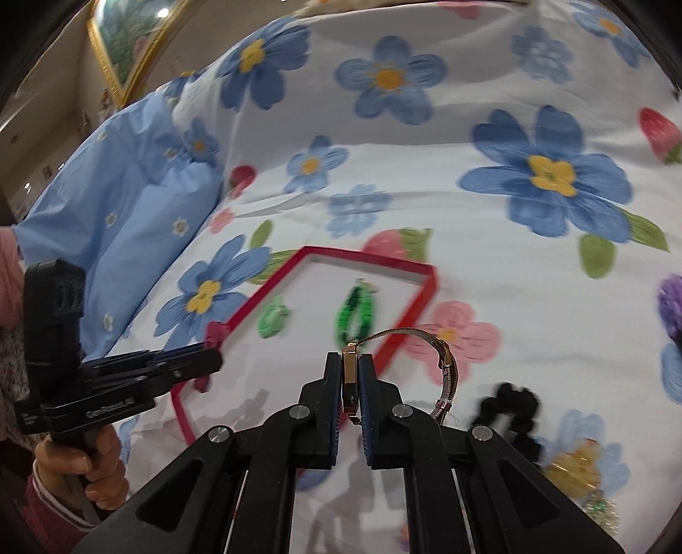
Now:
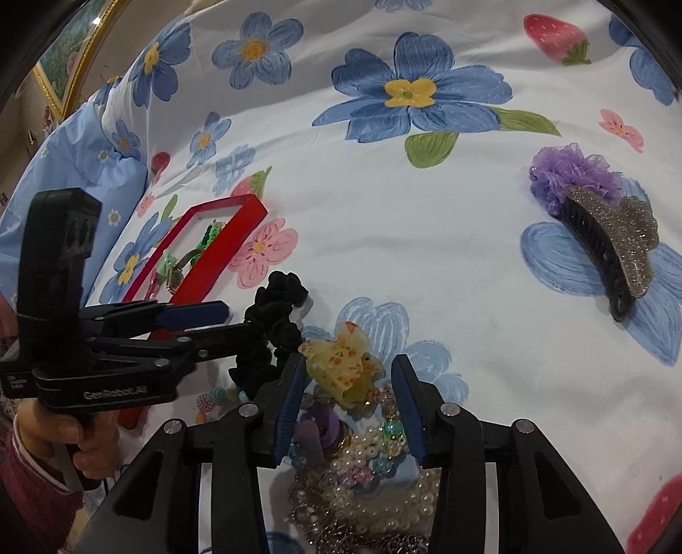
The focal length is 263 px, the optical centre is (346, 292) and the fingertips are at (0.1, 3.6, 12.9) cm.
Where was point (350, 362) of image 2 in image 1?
[591, 469]
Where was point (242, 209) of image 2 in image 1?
[425, 286]
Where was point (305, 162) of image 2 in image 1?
[474, 237]
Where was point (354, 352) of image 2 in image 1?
[590, 462]
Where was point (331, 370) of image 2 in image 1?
[581, 477]
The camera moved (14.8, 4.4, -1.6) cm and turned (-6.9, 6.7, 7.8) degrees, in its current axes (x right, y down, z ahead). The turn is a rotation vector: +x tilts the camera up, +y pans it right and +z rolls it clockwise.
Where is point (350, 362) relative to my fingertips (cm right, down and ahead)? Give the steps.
Same point in image 1: (591, 469)
Lens distortion: too large to triangulate
Depth by eye ≈ 11.8 cm
Right of the camera = (x − centre x) × depth ÷ focal length = (350 − 346) × 11.8 ÷ 263 = 0.2 cm
Down from the camera = (y − centre y) × depth ÷ focal length = (362 − 292) × 11.8 ÷ 263 = 3.1 cm
From the fingertips = (right, down, depth) − fingertips = (0.2, 3.1, 11.8) − (0.1, 3.6, 12.9) = (0.1, -0.5, -1.1) cm
If I closed now, would that point be between the fingertips? yes
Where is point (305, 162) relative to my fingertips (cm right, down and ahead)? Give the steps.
Same point in image 1: (474, 237)
Lens distortion: too large to triangulate
Depth by eye ≈ 28.3 cm
Right of the camera ≈ -4.8 cm
Down from the camera ≈ -15.4 cm
From the fingertips = (right, down, depth) − fingertips = (-4.8, -15.4, 28.3) − (0.1, 3.6, 12.9) = (-4.9, -19.0, 15.4) cm
If I closed now, would that point be between the fingertips? no
